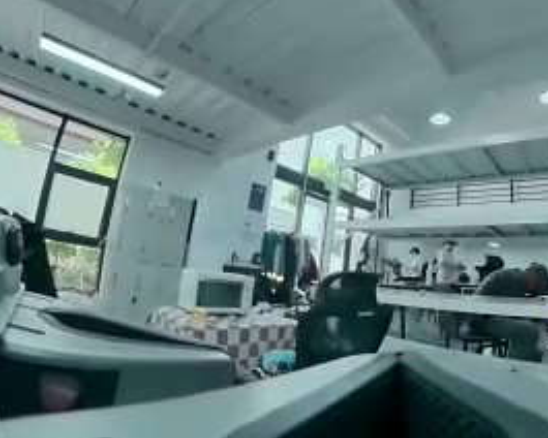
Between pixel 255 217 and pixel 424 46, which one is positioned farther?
pixel 255 217

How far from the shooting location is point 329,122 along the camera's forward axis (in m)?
3.222

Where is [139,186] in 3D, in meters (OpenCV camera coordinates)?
(-1.713, -0.380, 4.154)

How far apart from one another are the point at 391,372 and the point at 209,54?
10.791 feet

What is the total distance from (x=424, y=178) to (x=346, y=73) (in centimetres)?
132.7

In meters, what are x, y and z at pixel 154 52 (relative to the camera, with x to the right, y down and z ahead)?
(-1.155, -1.431, 2.737)

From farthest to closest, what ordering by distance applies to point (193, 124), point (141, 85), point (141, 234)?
point (193, 124)
point (141, 234)
point (141, 85)

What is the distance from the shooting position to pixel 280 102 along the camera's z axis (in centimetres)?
351.8

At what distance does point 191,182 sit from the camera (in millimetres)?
4960

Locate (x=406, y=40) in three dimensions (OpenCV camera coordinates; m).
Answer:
(0.933, -1.406, 2.051)

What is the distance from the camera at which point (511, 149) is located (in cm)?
127.4

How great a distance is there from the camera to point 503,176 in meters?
1.667

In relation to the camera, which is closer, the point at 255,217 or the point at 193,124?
the point at 193,124

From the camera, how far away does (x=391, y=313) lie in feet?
4.381

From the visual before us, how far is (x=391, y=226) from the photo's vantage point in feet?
5.510

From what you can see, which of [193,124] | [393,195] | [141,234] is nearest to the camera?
[393,195]

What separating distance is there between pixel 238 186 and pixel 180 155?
1.042 m

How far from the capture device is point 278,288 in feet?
17.918

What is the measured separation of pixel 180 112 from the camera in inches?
172.08

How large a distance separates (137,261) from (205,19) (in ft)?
9.554

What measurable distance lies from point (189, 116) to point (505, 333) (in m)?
4.478

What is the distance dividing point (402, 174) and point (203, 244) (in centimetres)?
360.0

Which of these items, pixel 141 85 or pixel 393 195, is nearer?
pixel 393 195
